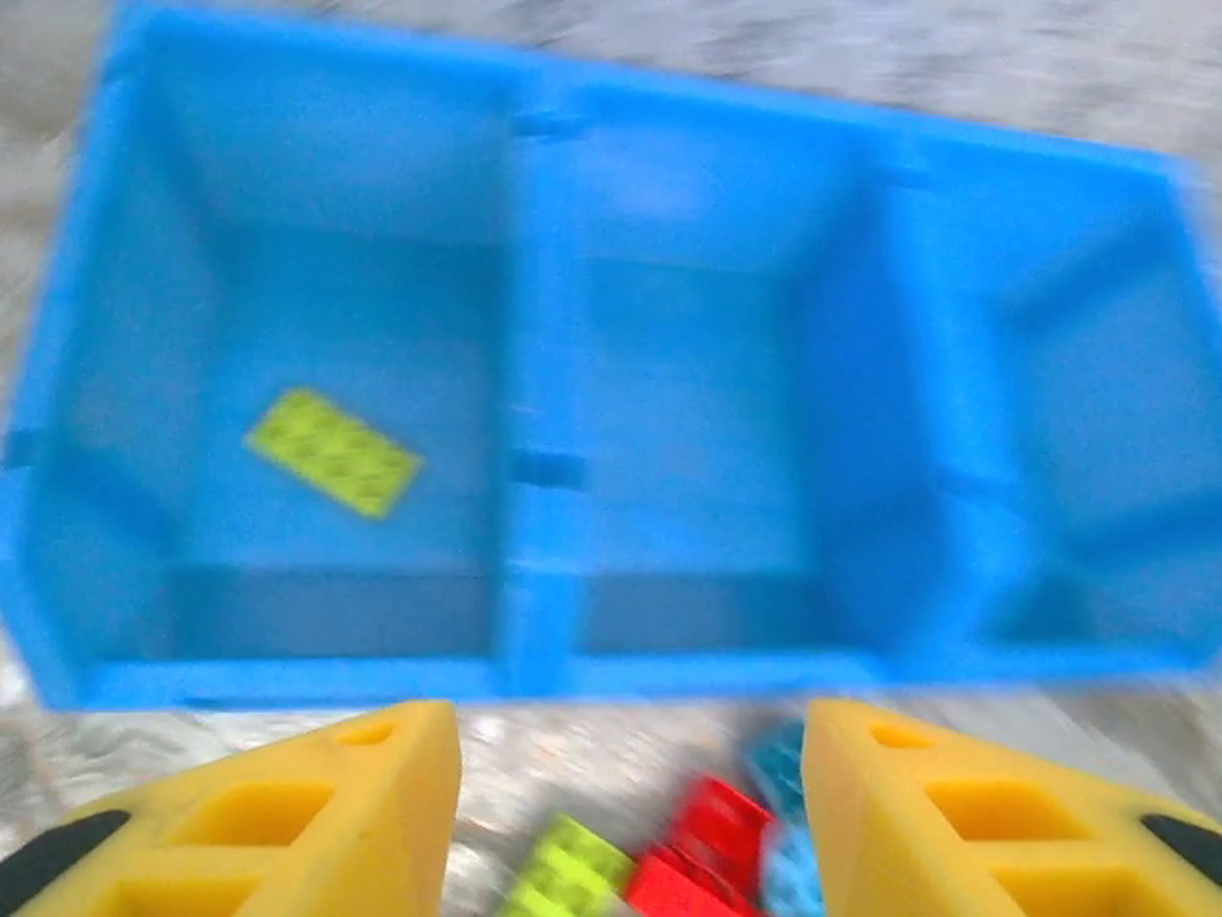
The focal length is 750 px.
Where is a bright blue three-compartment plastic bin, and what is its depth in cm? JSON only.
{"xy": [541, 574], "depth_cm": 22.5}
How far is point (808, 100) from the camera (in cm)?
31.7
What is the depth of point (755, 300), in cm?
40.8
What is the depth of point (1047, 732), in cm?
36.4
